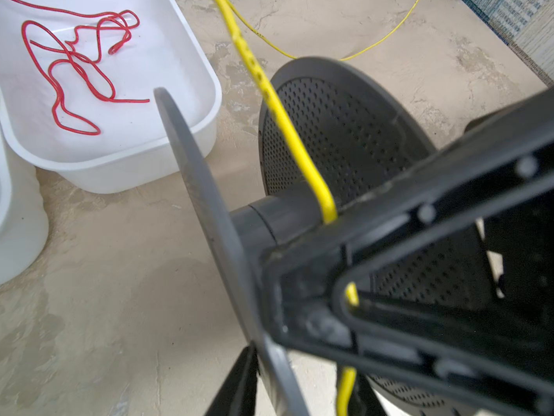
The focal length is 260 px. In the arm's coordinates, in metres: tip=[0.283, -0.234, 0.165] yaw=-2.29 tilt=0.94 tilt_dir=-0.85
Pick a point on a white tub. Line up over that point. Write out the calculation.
White tub: at (111, 162)
Going straight down, the gripper lands at: (265, 358)
Gap right in the image ~ -0.129 m
Gap up in the image ~ 0.129 m
Image right, in the arm's axes = (cos(yaw), sin(yaw)) = (cos(-2.29), sin(-2.29)) = (-0.659, -0.752)
Image up, in the arm's axes = (-sin(yaw), cos(yaw)) = (0.752, -0.659)
Move = gap right * image right + gap up * image up = -0.129 * (-0.659, -0.752) + 0.129 * (0.752, -0.659) = (0.182, 0.012) m
New position = tip + move = (0.283, -0.234) + (0.182, 0.012) = (0.465, -0.222) m
Distance to move = sqrt(0.182**2 + 0.012**2) = 0.182 m
Lined up before the move (within 0.02 m)? 0.182 >= 0.02, so no
